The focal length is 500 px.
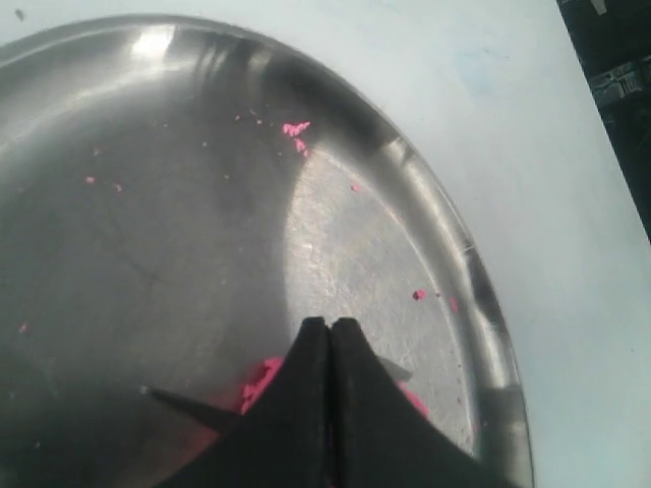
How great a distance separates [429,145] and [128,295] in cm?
19.7

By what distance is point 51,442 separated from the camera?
0.368 ft

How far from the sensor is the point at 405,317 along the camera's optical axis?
214mm

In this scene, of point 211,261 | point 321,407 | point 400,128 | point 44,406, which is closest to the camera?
point 321,407

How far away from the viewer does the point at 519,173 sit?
36.5 centimetres

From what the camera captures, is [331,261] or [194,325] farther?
[331,261]

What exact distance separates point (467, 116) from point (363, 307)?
188 millimetres

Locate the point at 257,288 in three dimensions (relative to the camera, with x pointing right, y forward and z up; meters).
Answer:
(-0.022, 0.168, -0.022)

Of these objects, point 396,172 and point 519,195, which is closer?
point 396,172

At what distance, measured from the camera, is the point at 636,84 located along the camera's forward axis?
3.007 meters

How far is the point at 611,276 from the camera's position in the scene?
1.445ft

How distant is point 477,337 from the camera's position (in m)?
0.239

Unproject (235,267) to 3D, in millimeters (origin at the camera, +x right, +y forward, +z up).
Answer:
(-29, 165, -15)

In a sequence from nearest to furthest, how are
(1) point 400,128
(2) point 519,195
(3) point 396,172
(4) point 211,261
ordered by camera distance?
(4) point 211,261 → (3) point 396,172 → (1) point 400,128 → (2) point 519,195

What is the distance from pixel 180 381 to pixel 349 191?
109 millimetres

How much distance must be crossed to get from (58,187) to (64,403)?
5.4cm

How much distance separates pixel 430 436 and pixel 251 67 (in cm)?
15.1

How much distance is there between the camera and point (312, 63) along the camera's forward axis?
207 millimetres

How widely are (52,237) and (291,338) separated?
0.079 m

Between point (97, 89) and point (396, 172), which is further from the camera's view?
point (396, 172)

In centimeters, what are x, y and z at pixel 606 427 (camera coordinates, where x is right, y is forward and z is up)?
(18.6, 33.2, -13.6)

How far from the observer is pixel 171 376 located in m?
0.136

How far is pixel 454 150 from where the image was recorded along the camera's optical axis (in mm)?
304
